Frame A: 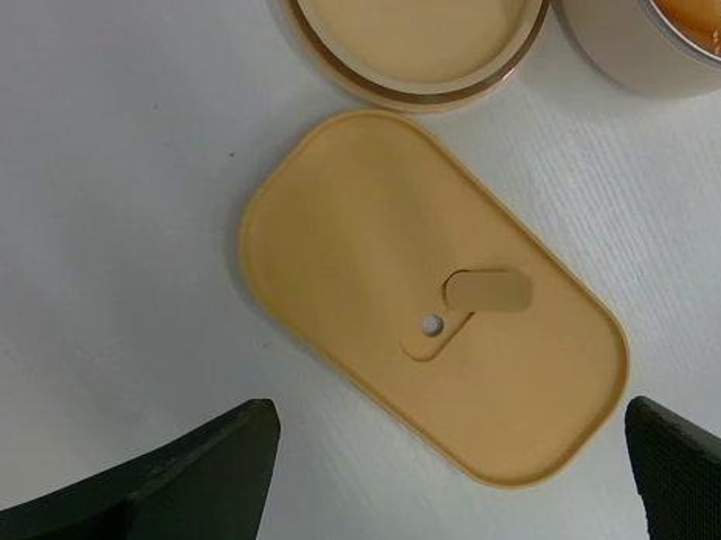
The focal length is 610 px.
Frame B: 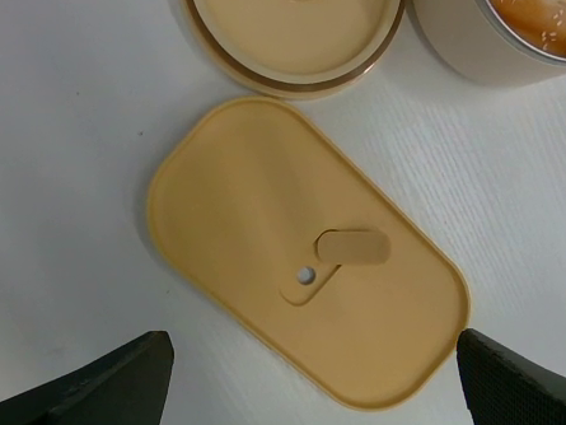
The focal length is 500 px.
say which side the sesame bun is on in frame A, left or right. right
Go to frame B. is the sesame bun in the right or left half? right
